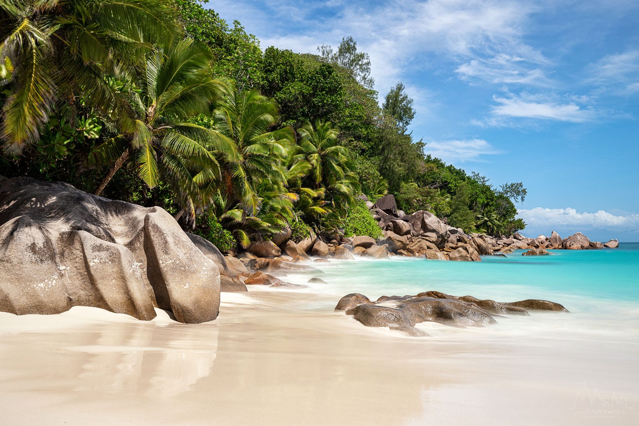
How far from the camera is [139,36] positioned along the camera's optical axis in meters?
8.17

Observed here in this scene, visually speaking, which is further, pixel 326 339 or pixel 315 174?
pixel 315 174

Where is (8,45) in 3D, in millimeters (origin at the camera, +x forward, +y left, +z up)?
(6465, 4829, 2593)

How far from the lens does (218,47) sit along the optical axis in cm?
2162

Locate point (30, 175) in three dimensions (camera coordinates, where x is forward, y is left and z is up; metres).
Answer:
(9.07, 6.30, 0.81)

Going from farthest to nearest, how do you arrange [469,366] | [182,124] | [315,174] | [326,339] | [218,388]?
[315,174] → [182,124] → [326,339] → [469,366] → [218,388]

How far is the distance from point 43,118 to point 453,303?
743 cm

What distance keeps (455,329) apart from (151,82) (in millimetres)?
10086

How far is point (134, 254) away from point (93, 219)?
3.07 feet

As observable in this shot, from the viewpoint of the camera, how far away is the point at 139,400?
104 inches

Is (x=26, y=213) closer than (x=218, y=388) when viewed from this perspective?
No

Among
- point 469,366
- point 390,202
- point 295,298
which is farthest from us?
point 390,202

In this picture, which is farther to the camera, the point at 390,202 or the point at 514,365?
the point at 390,202

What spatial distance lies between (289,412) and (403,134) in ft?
143

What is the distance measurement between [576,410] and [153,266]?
5.28 m

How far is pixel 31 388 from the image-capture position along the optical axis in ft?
8.95

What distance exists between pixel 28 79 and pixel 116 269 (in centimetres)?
345

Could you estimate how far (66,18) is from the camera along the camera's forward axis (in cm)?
748

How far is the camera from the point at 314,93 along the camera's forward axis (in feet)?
92.9

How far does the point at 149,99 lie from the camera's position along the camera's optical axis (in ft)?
38.4

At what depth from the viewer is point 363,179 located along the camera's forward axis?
3644 centimetres

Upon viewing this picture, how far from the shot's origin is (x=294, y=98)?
2798 cm

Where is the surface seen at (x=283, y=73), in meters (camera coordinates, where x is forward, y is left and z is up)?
(27.73, 2.41, 9.27)
